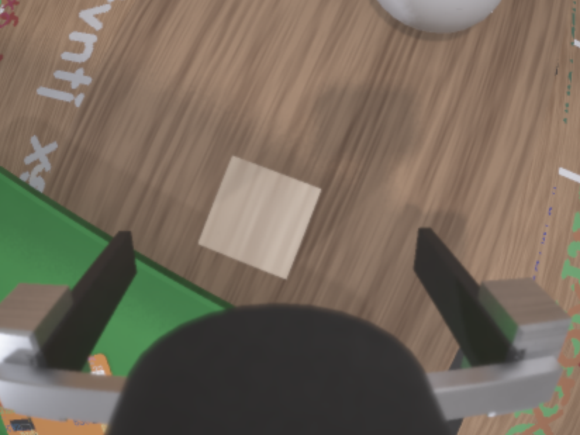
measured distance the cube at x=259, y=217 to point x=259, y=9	114mm
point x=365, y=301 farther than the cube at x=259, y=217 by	34mm
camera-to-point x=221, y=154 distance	204mm
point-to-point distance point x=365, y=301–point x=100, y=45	191mm
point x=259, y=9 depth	206mm
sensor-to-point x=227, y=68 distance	206mm
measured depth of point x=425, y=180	200mm
